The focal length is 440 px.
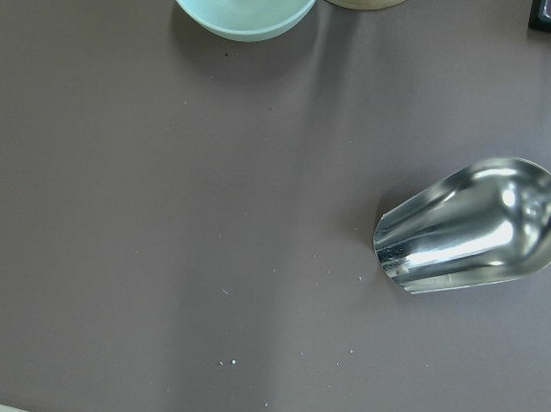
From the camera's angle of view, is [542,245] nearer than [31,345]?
Yes

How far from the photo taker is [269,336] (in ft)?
1.282

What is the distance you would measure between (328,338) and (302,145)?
0.566 ft

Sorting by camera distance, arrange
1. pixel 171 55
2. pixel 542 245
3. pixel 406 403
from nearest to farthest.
1. pixel 542 245
2. pixel 406 403
3. pixel 171 55

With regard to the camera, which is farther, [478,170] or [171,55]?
[171,55]

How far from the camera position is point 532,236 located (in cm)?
34.7

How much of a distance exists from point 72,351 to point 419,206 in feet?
1.078

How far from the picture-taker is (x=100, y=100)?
1.346 ft

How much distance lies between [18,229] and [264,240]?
22.5cm

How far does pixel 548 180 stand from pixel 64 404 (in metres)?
0.448

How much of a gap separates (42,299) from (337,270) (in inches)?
10.45

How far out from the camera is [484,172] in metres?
0.352

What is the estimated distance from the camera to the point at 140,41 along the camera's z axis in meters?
0.411

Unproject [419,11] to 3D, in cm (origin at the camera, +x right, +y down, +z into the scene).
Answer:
(13.1, -17.8, 39.8)

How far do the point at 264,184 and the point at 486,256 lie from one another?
0.640 feet

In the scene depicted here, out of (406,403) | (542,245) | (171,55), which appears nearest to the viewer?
(542,245)

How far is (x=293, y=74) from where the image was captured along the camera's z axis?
401 millimetres

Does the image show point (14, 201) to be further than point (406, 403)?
Yes

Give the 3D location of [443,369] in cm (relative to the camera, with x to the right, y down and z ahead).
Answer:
(14.4, 14.1, 38.1)

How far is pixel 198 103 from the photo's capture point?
15.95 inches

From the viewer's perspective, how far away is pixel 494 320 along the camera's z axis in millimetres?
380

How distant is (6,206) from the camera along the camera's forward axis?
0.410 meters

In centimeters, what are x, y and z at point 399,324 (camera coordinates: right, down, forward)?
(10.8, 10.3, 38.5)
